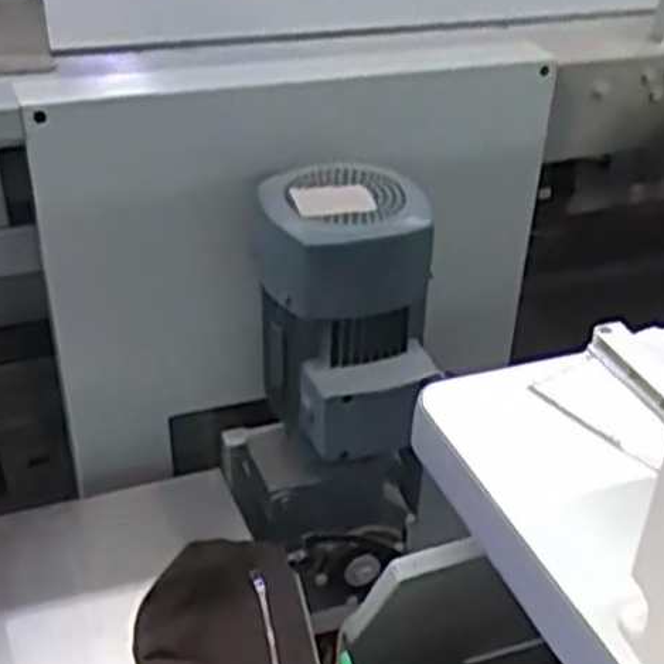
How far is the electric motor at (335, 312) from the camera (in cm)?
96.2
